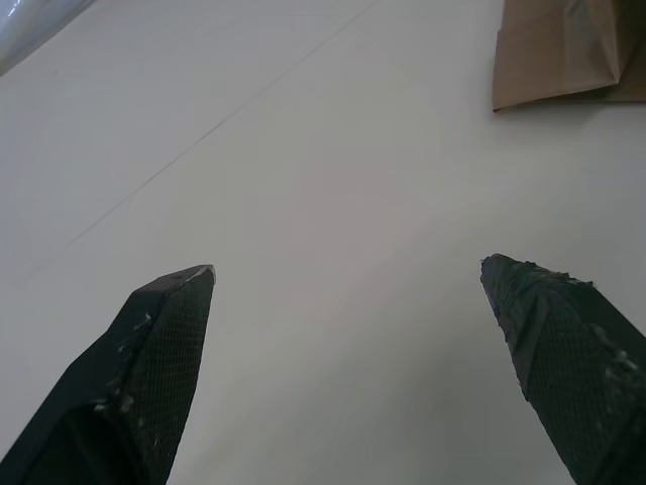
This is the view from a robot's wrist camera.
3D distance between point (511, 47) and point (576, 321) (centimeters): 18.8
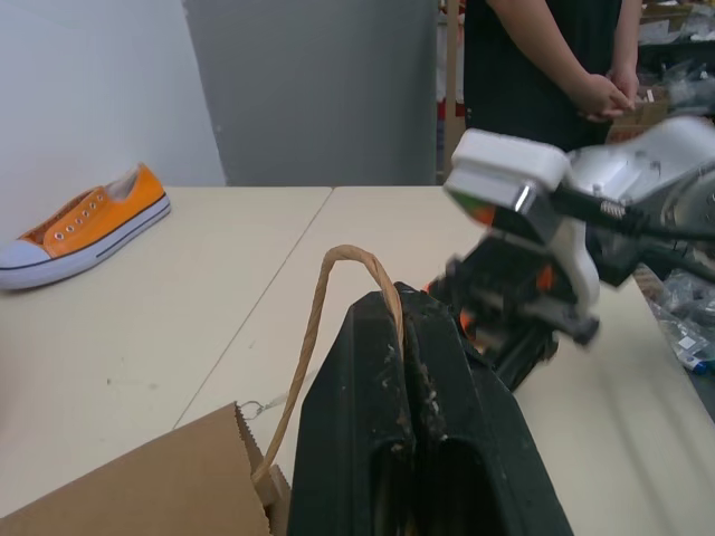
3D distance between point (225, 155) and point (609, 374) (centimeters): 92.6
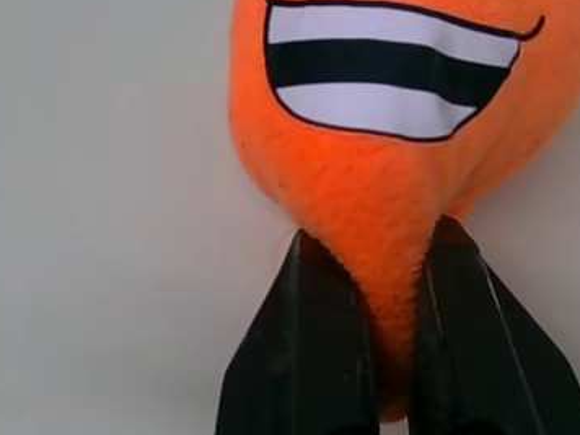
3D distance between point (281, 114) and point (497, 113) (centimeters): 3.0
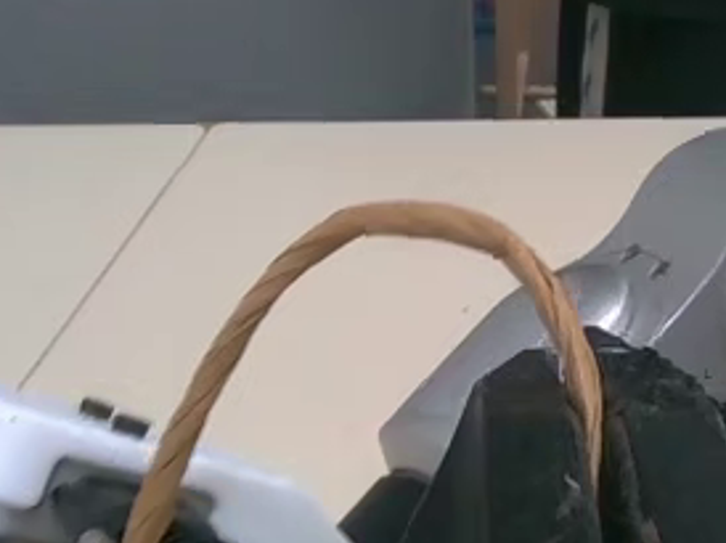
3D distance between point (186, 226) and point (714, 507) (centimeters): 52.7
